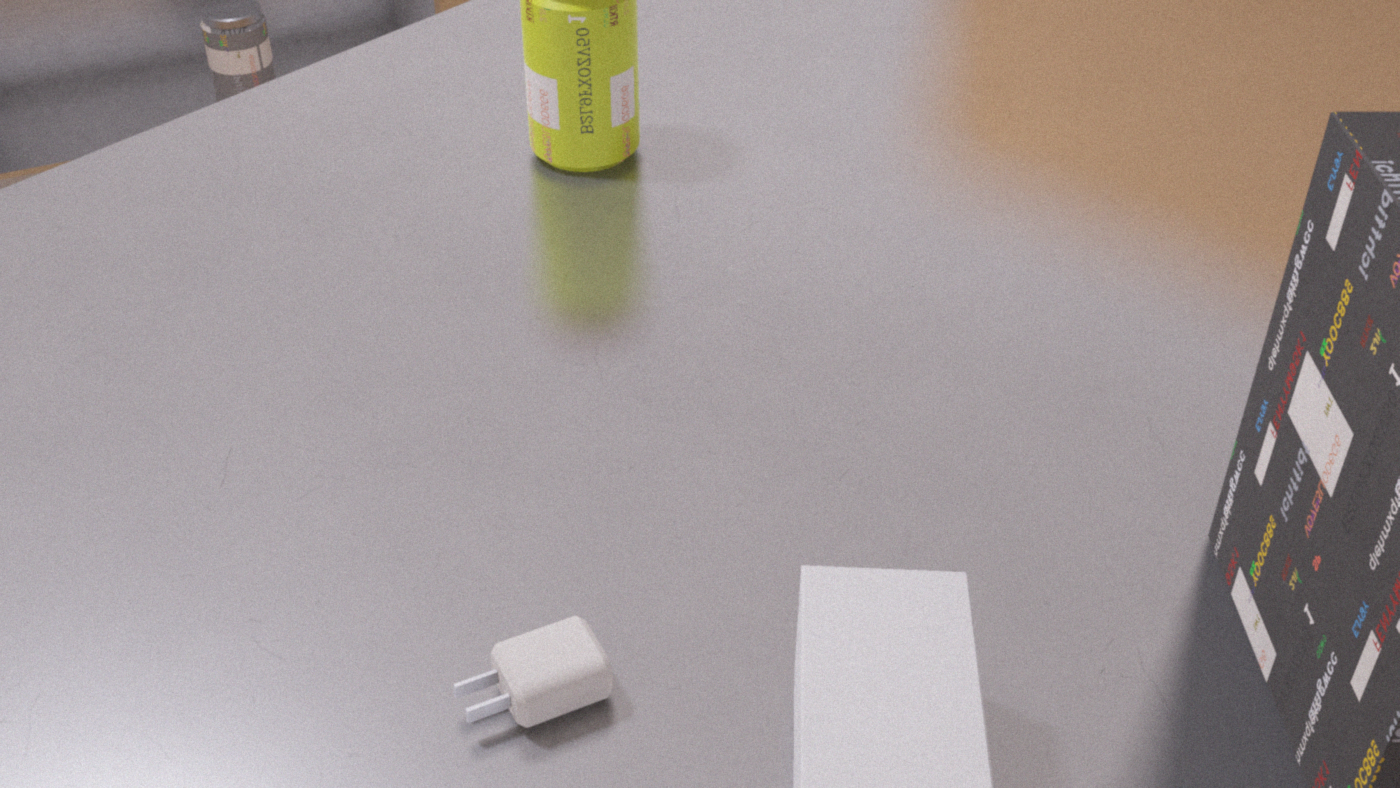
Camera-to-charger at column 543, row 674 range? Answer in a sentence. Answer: The camera sees the charger at column 543, row 674 at a depth of 544 mm.
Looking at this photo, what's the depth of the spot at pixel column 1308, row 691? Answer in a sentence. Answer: From the viewpoint of this photo, the spot at pixel column 1308, row 691 is 532 mm away.
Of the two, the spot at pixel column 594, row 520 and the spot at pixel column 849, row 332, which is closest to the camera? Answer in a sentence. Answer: Between the spot at pixel column 594, row 520 and the spot at pixel column 849, row 332, the one more in the foreground is the spot at pixel column 594, row 520.
